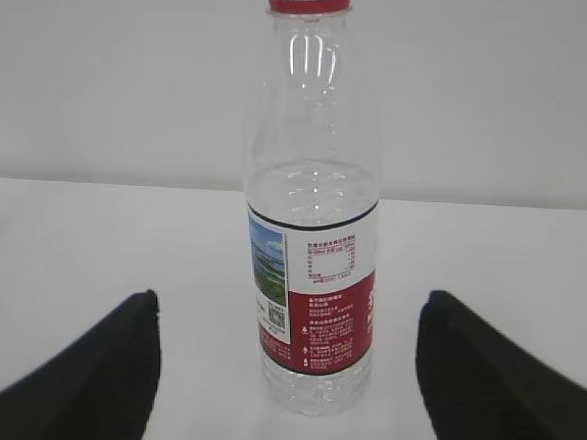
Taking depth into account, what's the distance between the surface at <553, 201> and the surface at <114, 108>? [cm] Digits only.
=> 42
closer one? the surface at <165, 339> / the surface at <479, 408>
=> surface at <479, 408>
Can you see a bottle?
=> Yes
